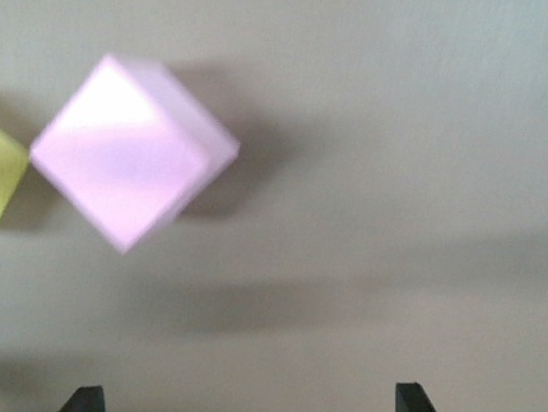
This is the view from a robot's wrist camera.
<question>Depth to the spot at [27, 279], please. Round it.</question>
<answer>31 cm.</answer>
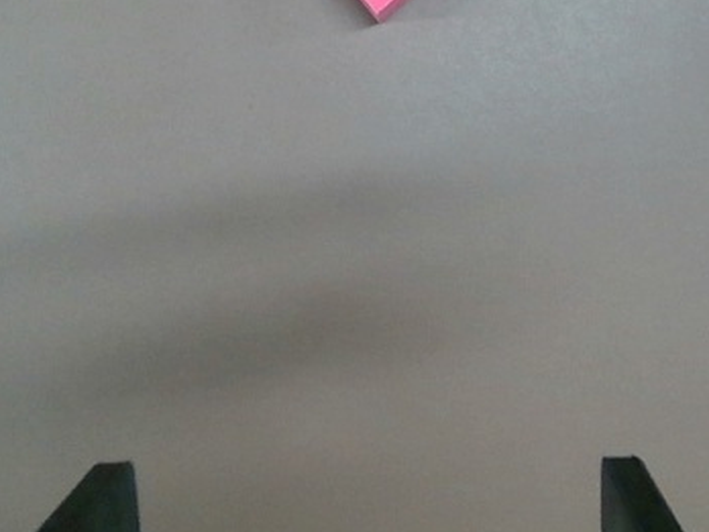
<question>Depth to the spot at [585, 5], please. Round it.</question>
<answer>51 cm.</answer>
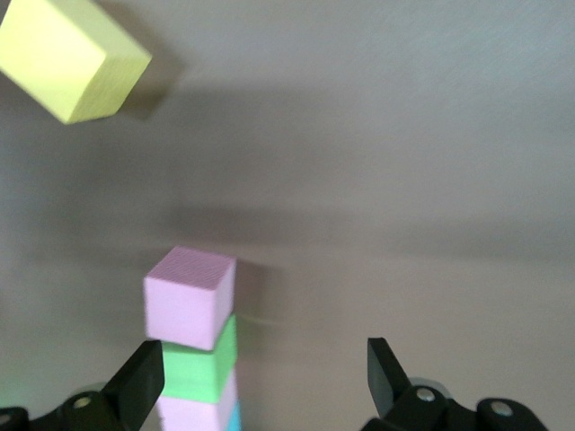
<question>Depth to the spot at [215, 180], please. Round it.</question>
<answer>30 cm.</answer>
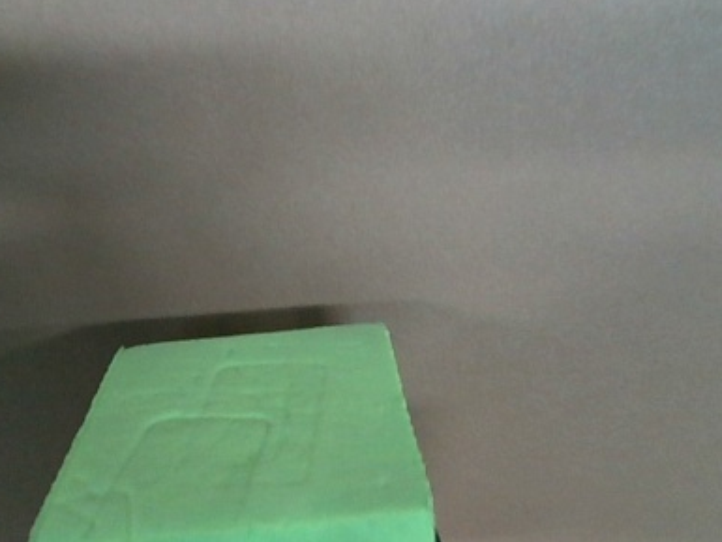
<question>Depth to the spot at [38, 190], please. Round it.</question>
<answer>16 cm.</answer>
